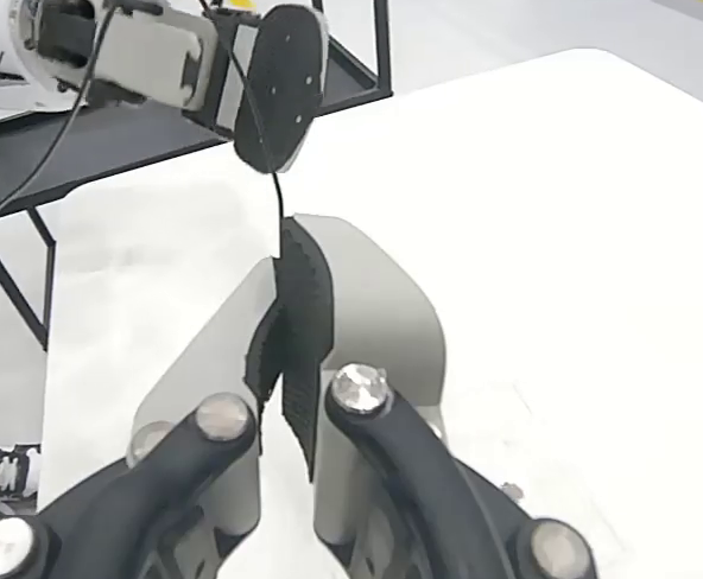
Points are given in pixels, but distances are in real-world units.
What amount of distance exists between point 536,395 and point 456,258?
4.40 inches

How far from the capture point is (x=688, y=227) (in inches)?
16.39

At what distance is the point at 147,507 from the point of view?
0.237 ft

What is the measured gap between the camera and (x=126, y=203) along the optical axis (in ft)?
1.547

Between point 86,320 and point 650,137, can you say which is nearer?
point 86,320

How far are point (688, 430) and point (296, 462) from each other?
0.689 feet

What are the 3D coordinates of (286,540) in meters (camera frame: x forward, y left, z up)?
(0.299, 0.033, -0.122)

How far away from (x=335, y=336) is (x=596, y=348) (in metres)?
0.315

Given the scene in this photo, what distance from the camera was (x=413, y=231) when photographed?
43.3 cm

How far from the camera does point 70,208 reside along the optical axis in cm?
47.1

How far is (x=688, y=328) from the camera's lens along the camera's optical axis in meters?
0.367

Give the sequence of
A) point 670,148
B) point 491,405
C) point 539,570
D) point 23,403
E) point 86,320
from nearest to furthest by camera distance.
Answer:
point 539,570, point 491,405, point 86,320, point 670,148, point 23,403

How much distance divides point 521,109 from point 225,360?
1.613 feet

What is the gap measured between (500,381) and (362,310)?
0.281 meters

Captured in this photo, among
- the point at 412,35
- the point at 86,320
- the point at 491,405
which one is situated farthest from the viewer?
the point at 412,35

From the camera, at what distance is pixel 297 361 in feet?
0.335

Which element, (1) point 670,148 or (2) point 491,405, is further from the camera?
(1) point 670,148

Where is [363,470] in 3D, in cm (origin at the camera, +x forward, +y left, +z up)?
(7.9, -0.1, -2.3)

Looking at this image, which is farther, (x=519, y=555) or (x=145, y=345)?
(x=145, y=345)

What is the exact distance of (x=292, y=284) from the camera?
0.102 meters

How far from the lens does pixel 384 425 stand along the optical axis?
3.04 inches

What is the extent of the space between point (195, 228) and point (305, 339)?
372 mm

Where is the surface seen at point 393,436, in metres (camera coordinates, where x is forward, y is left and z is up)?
(0.077, -0.005, -0.018)
